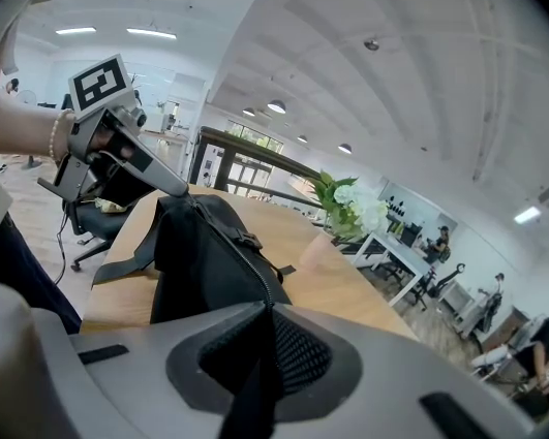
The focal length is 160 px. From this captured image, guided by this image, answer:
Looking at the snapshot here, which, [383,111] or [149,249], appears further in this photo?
[383,111]

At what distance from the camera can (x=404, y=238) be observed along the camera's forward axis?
254.4cm

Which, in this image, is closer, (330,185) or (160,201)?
(160,201)

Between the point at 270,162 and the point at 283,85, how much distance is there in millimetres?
4675

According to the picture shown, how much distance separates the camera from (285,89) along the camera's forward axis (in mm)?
3973

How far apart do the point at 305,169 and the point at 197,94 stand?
16.825 ft

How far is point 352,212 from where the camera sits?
0.328 metres

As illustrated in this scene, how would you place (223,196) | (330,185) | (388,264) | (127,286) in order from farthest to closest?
(388,264) → (223,196) → (330,185) → (127,286)

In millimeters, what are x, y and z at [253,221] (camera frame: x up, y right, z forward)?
(-7, -78, 584)

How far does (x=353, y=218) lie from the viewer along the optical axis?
332 mm

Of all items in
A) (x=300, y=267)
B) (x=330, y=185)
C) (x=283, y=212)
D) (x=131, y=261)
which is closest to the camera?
(x=131, y=261)

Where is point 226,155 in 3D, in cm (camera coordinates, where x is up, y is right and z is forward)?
(34.6, -25.2, 78.6)

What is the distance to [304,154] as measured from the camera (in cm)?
578.9

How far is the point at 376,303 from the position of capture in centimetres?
43.4

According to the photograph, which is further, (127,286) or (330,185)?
(330,185)

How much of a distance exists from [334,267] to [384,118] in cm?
522.5

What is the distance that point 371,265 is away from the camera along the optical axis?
8.490ft

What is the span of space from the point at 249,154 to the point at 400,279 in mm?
3538

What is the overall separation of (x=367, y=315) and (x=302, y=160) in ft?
20.003

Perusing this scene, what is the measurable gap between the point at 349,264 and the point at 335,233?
0.960ft

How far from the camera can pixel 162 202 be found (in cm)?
20.8

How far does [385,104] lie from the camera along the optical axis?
3.080 meters

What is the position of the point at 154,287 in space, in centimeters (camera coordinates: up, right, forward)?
(-11.3, -20.2, 20.7)
